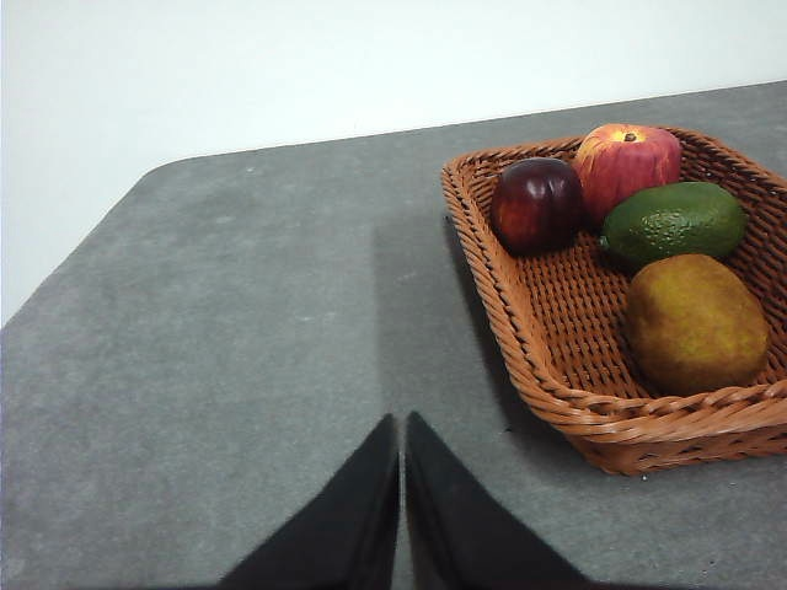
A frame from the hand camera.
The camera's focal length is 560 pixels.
Coming at the dark purple fruit @ (536, 199) from the same side as the green fruit @ (679, 218): is that the right or left in the camera image?
Right
Should a rope on the green fruit @ (679, 218) be pulled rightwards to centre it in the frame?
No
